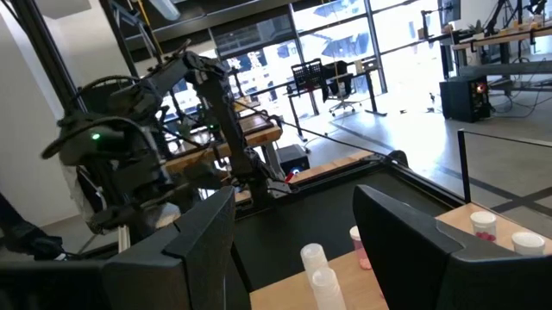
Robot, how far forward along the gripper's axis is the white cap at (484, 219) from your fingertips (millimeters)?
207
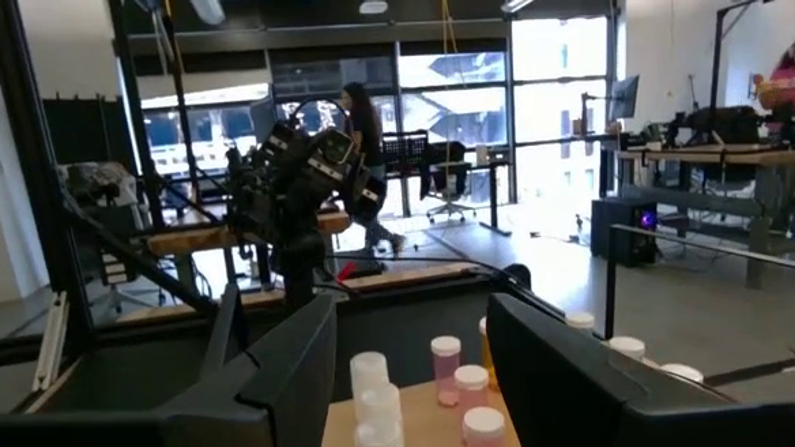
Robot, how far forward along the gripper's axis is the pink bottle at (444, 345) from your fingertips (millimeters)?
260
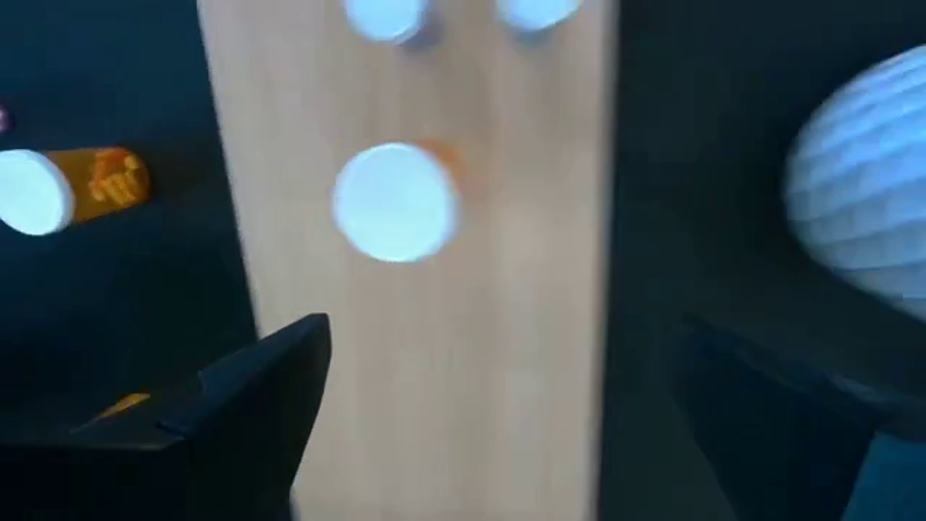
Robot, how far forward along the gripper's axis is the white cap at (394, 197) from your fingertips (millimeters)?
83
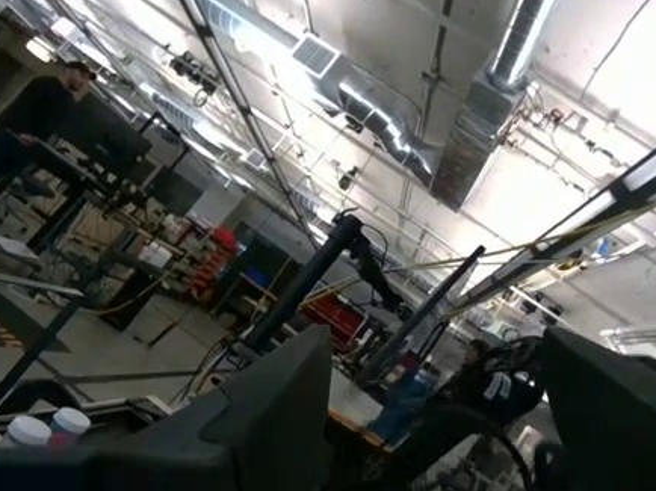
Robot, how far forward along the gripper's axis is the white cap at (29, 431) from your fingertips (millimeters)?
183
